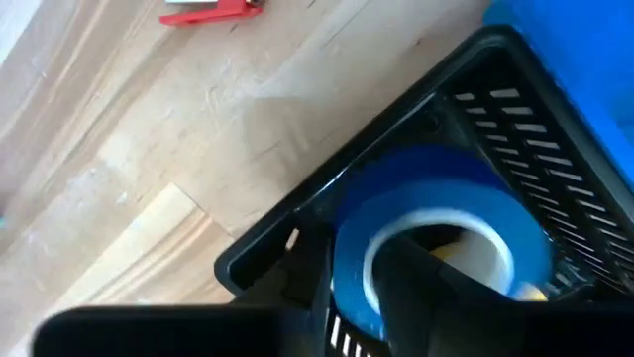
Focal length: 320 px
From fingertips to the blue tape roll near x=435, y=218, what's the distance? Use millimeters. 33
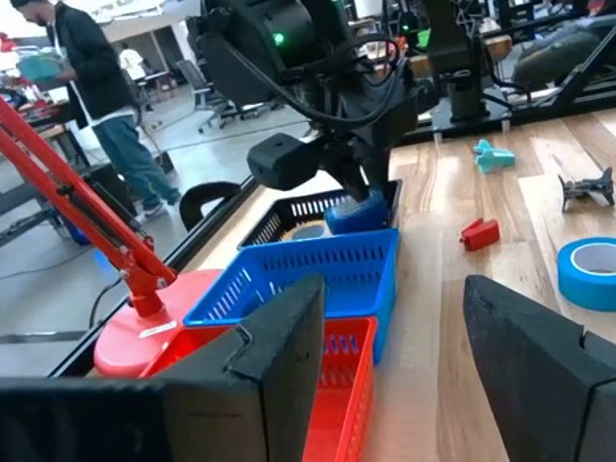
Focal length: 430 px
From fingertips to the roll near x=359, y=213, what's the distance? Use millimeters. 314
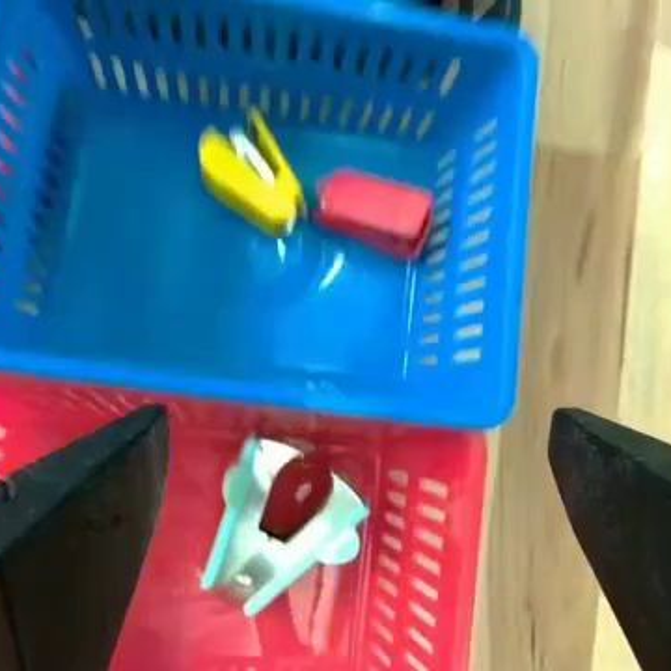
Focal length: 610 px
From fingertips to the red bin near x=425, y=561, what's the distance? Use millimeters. 85
